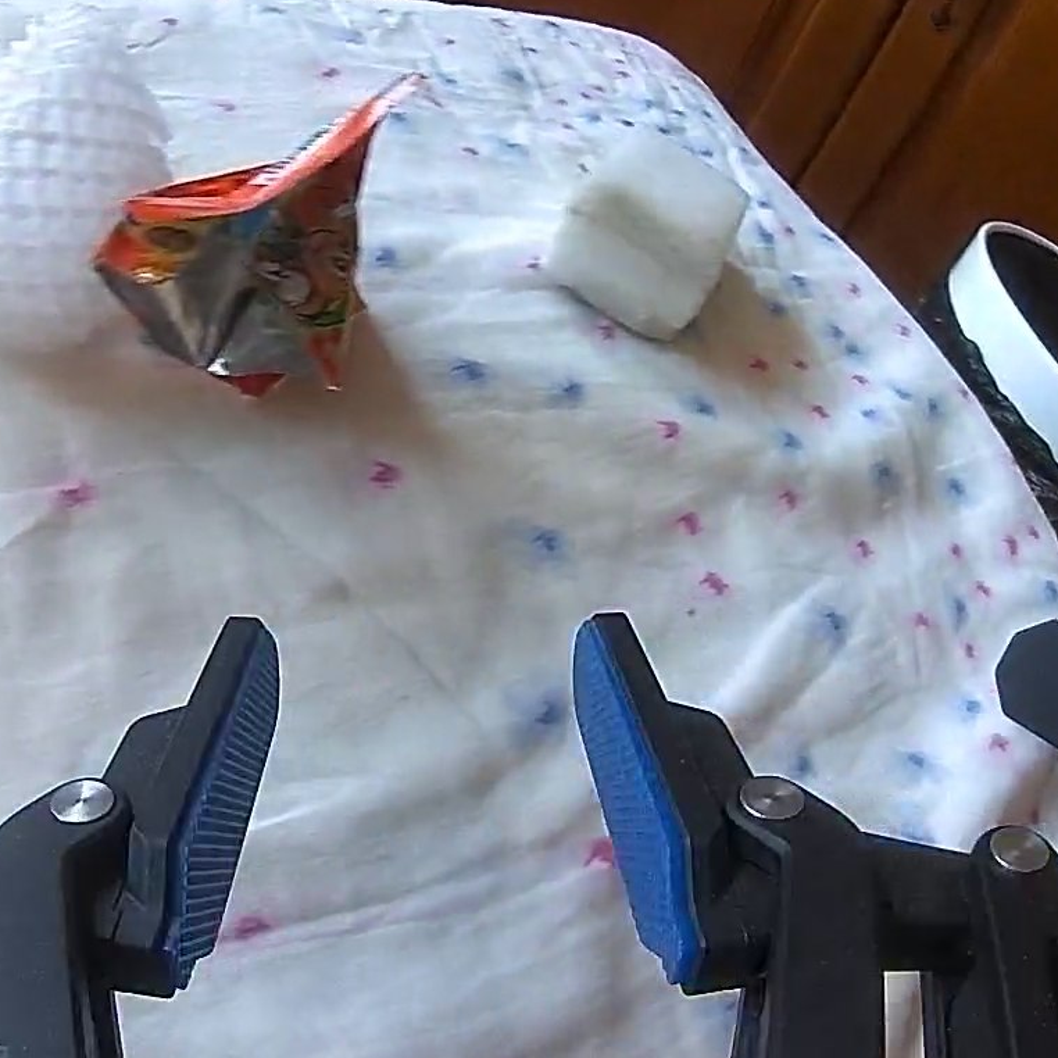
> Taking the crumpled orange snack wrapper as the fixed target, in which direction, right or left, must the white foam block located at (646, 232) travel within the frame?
left
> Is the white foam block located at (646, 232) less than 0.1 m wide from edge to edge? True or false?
true
